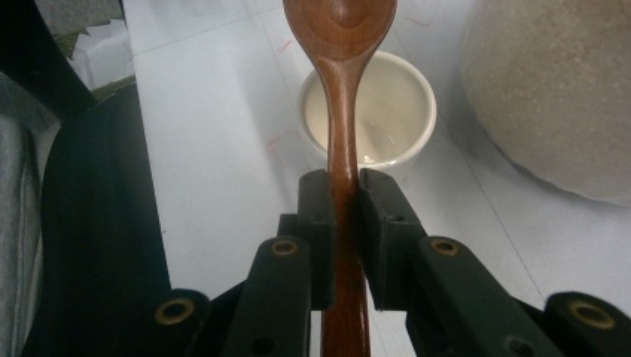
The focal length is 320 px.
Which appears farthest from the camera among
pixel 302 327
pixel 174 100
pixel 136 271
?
pixel 136 271

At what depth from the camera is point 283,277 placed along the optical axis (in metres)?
0.061

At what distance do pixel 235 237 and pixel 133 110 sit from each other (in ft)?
0.734

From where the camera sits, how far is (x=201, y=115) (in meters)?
0.232

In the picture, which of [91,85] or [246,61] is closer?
[246,61]

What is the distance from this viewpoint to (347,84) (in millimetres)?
98

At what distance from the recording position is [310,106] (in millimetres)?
155

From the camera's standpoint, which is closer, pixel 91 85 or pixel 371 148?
pixel 371 148

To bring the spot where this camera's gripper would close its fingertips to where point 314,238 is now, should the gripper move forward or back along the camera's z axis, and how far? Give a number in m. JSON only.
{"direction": "back", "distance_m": 0.038}

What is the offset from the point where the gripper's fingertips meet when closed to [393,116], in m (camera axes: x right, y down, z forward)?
(0.037, -0.042, 0.075)

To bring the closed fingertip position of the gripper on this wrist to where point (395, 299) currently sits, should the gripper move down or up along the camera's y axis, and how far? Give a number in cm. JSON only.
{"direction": "down", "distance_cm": 2.2}

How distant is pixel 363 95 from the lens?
185mm

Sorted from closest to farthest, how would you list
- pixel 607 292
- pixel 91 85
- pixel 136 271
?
pixel 607 292 < pixel 136 271 < pixel 91 85

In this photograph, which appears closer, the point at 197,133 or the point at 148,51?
the point at 197,133

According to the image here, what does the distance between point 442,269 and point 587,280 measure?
0.582ft

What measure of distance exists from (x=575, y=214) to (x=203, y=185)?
23.1 cm

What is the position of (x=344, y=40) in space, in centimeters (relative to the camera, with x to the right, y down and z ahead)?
(0.9, -4.1, 9.7)

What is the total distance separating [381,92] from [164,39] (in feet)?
0.614

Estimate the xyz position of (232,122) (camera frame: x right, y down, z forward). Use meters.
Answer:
(-0.058, -0.039, 0.229)

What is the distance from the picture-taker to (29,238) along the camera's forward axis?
264 millimetres

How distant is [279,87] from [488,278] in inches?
8.04

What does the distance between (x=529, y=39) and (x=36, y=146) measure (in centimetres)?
41.6

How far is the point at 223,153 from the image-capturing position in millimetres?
222

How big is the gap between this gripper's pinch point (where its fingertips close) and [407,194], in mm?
102

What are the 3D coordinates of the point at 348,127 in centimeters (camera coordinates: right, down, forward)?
(1.0, -1.5, 9.8)

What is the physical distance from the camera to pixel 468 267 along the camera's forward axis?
6.3cm

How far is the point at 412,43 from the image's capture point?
23.9cm
